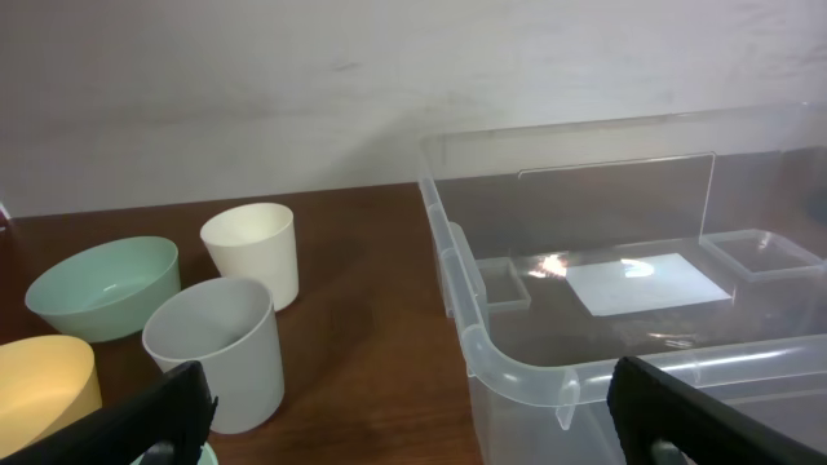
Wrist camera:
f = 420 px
> Quick one: down or up in the image to get the gripper clear of the yellow bowl near 49,392?
Options: up | down
up
> Should the gripper move right or left so that it ends up farther from the green bowl near 101,291?
Options: right | left
right
> Horizontally, is the gripper to the left or right of the yellow bowl near 49,392 in the frame?
Options: left | right
right
> Judging by the image, which way, down or up, should the green bowl near 101,291 go to reach the yellow bowl near 49,392?
Options: down | up
down
